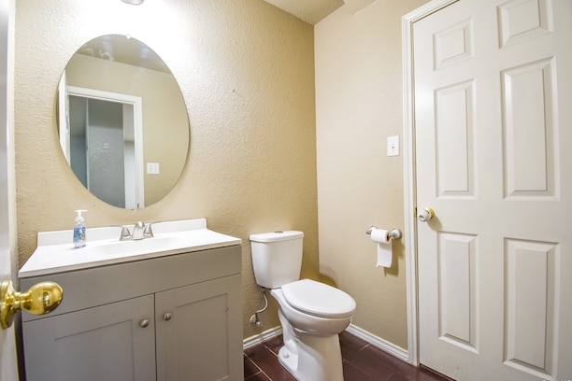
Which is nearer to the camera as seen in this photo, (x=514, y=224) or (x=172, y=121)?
(x=514, y=224)

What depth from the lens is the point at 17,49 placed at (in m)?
1.08

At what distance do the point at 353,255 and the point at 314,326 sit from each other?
0.71 metres

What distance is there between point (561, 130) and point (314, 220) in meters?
1.44

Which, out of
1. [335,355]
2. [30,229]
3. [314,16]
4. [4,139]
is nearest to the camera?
[4,139]

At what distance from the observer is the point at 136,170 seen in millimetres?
1385

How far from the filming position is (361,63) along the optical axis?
1.77m

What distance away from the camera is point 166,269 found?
1026mm

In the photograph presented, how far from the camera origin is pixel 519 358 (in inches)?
46.9

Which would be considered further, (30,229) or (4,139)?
(30,229)

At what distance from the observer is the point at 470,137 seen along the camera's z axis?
4.36ft

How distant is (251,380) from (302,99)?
1886 mm

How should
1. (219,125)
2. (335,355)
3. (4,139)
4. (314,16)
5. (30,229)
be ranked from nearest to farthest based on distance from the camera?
(4,139) < (30,229) < (335,355) < (219,125) < (314,16)

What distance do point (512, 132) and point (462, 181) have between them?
0.96 ft

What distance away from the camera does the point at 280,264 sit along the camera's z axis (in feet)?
5.49

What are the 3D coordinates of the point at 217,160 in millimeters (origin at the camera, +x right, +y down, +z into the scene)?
(-430, -190, 1624)

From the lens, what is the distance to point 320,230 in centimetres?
211

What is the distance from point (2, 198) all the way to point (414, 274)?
1694 millimetres

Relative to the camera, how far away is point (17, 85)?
1.08 m

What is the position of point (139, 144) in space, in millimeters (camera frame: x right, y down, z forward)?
(-792, -250, 1400)

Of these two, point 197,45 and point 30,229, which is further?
point 197,45

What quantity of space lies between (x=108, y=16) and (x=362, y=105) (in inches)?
59.2

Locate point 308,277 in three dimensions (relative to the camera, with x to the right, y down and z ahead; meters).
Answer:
(0.18, 0.69, 2.05)
